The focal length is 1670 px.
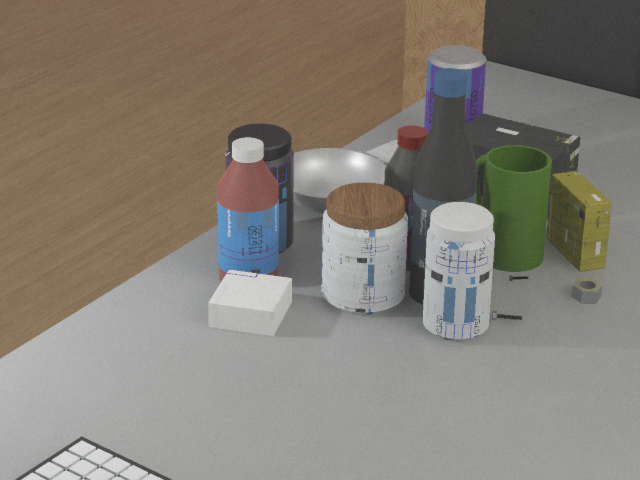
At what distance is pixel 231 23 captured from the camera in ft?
14.557

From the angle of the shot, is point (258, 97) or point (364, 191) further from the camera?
point (258, 97)

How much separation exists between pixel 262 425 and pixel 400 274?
24.2 centimetres

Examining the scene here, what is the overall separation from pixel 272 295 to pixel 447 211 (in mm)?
185

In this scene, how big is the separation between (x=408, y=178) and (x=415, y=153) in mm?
25

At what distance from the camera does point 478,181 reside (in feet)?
5.658

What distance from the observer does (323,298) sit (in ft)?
5.340

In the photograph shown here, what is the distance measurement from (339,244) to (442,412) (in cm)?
20.6

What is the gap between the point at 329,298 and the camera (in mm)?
1606

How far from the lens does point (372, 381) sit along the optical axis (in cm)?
149.7

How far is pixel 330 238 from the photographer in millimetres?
1575

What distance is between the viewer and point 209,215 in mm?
3443

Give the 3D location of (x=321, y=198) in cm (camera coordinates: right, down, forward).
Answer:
(0.2, -4.3, 174.5)

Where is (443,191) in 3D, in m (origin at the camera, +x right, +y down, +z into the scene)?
(0.115, -0.045, 1.556)

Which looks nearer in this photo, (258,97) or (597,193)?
(597,193)

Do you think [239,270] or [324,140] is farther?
[324,140]

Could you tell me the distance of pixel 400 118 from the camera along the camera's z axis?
6.615 ft
